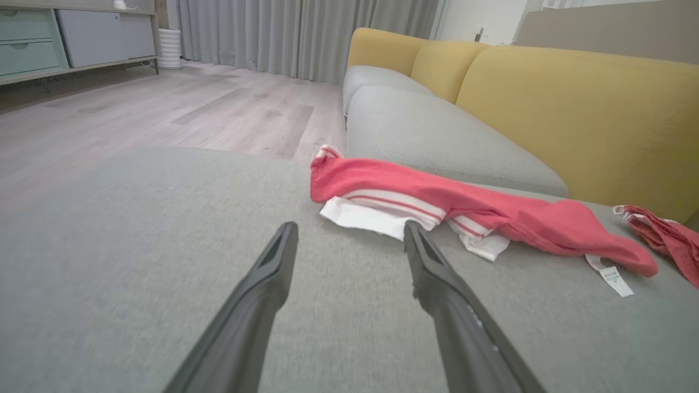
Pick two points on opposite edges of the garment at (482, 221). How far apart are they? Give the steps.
Real span ≈ 7.1 cm
Edges: (477, 248), (490, 189)
Apparent span = sqrt((490 - 477)^2 + (248 - 189)^2) = 60 px
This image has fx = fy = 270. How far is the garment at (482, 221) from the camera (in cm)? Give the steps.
Depth = focal length * real span / apparent span = 270 * 7.1 / 60 = 31.9 cm
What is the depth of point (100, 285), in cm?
19.7
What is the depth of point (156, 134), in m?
1.324
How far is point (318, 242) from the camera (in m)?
0.268
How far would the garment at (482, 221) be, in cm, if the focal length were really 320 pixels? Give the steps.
Depth = focal length * real span / apparent span = 320 * 7.1 / 60 = 37.9 cm
